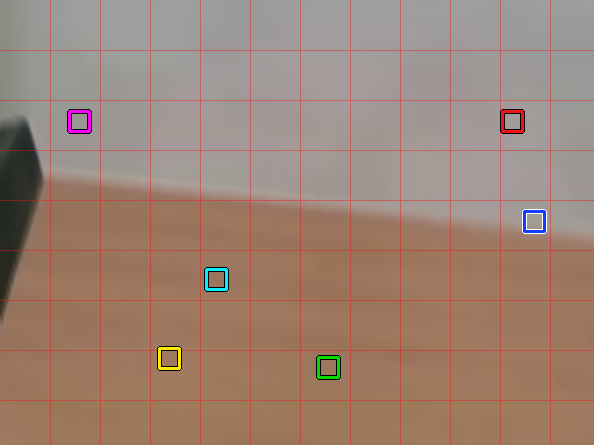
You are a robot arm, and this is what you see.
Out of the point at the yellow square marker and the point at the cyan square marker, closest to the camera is the point at the yellow square marker.
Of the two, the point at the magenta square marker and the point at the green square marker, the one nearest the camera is the point at the green square marker.
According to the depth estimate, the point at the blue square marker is 1.021 meters from the camera.
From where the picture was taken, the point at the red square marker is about 0.973 meters away.
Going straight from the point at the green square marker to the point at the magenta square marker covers 0.534 meters.
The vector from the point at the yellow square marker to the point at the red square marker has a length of 0.510 meters.
